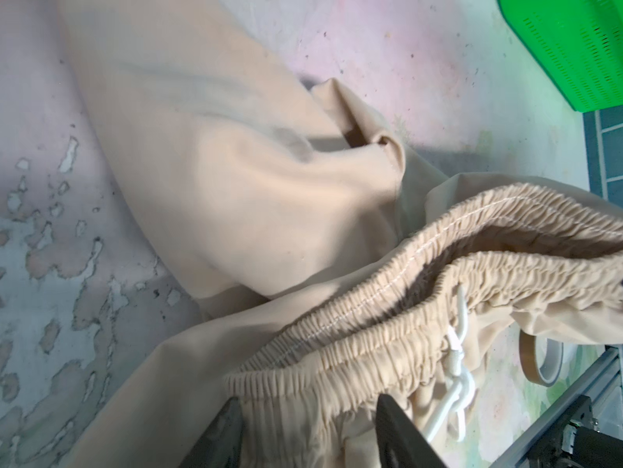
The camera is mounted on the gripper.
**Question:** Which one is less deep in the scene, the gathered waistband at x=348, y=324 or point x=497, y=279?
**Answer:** gathered waistband at x=348, y=324

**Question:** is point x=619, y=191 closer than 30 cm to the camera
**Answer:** no

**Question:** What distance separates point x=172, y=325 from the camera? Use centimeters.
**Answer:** 13.5

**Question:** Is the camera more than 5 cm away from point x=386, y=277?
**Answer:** yes

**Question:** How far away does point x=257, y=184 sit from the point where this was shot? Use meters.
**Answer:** 0.117

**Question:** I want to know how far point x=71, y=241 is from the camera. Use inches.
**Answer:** 4.6

